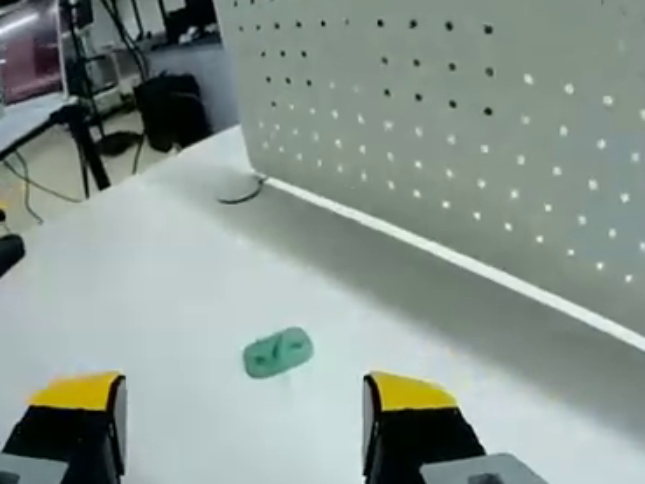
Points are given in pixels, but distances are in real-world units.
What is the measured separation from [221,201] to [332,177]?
0.443ft

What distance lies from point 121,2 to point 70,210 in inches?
232.05

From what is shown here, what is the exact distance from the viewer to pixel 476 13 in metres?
0.172

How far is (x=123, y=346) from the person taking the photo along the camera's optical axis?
241mm

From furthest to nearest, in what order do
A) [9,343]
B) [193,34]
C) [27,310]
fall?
1. [193,34]
2. [27,310]
3. [9,343]

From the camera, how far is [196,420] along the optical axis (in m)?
0.197

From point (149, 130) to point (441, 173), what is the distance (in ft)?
8.937

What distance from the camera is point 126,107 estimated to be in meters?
3.821

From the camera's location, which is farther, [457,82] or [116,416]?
[457,82]

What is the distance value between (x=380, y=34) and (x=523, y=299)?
0.215 m

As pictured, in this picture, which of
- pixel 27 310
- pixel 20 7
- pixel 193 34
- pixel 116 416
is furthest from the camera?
pixel 193 34

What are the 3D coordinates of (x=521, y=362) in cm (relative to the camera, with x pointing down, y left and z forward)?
(8.0, -13.4, 20.9)

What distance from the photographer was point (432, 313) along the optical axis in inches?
9.91

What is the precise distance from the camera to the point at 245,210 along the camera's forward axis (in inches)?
14.82

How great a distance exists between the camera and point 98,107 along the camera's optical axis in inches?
143.29

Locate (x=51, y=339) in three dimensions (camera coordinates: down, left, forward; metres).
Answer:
(0.090, 0.221, 0.242)

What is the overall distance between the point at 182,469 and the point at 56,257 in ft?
0.966

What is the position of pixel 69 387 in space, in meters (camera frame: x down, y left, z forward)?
(0.042, 0.066, 0.077)

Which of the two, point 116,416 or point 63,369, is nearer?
point 116,416

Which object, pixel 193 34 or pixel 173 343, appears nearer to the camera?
pixel 173 343

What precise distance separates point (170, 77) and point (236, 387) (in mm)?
2540

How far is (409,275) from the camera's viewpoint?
284 mm

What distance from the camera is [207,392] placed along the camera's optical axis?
21.4cm
